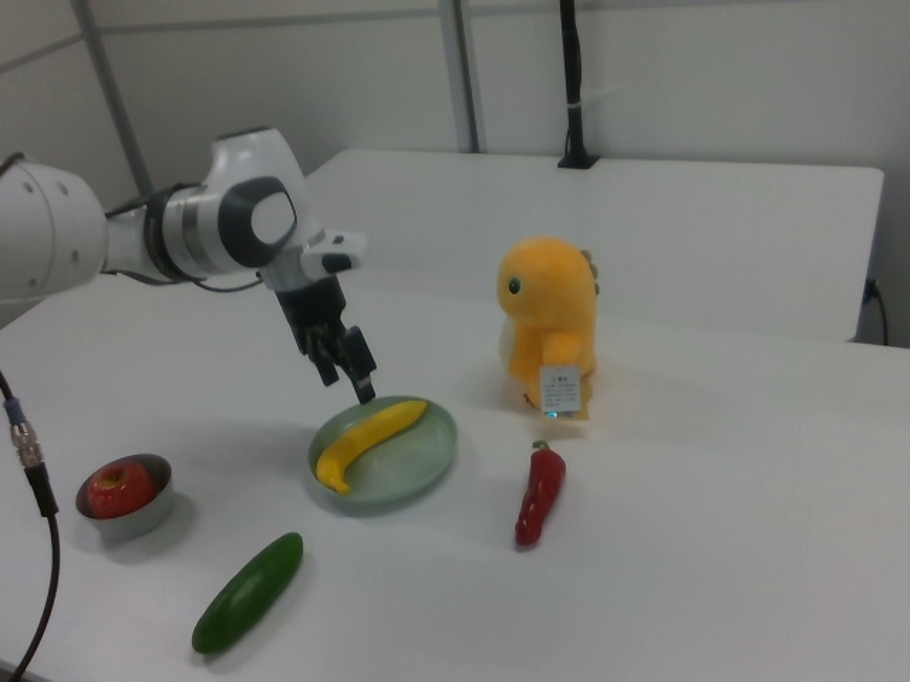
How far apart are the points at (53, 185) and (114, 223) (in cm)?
20.7
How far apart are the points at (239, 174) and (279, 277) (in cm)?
13.6
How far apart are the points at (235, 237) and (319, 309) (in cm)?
16.8
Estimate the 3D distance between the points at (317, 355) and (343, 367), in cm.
8.7
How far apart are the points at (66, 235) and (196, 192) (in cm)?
23.2
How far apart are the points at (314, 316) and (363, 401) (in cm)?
12.3
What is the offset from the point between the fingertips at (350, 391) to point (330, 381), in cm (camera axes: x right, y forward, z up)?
-3.0, 3.0, 1.1
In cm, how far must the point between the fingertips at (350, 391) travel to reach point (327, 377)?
4.5
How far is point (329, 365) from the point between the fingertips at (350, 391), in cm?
5.0
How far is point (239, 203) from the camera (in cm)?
86.1
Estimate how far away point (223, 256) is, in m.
0.868
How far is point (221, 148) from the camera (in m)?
0.910
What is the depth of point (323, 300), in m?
1.002
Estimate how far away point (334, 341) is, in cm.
101.9
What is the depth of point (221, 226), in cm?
85.3
